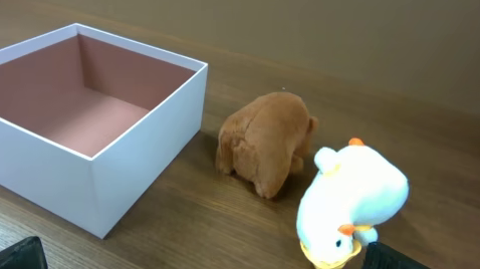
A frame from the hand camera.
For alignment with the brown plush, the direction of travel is right.
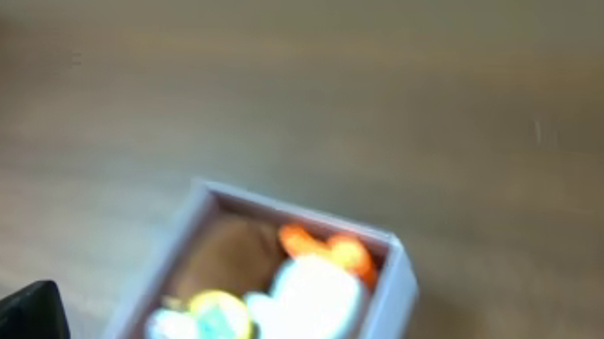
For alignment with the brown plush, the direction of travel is left.
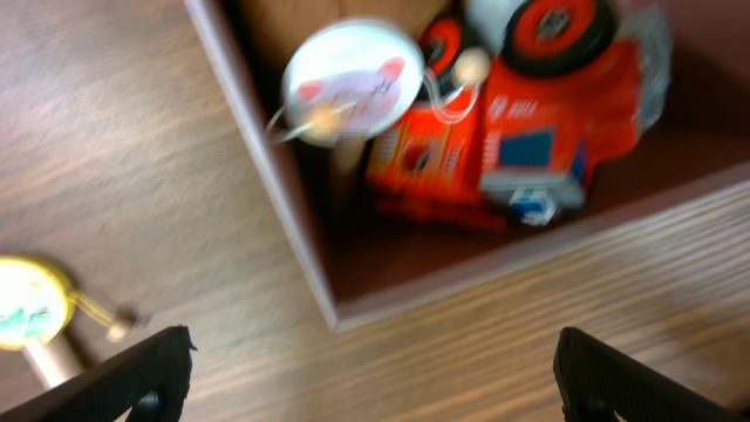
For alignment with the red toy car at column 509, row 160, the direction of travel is right.
